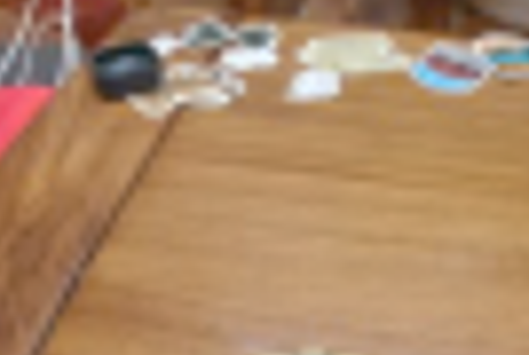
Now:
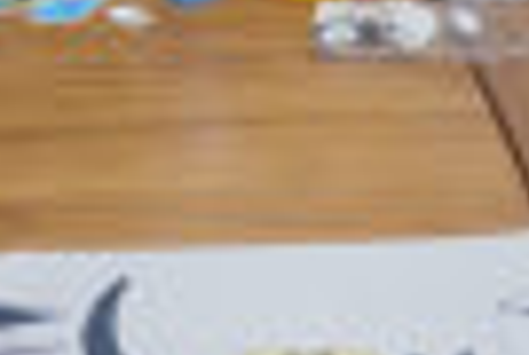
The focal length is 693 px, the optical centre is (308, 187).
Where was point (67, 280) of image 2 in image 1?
out of view
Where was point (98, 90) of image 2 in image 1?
out of view
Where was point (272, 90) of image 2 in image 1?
out of view
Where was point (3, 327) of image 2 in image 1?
out of view
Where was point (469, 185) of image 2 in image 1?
out of view
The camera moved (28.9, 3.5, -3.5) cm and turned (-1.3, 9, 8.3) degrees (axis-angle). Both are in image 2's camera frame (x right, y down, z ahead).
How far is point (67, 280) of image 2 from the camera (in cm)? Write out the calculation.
In image 1: out of view, so can't triangulate
Estimated depth ≈ 25.9 cm
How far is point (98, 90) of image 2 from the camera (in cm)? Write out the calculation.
In image 1: out of view, so can't triangulate
Estimated depth ≈ 37.7 cm
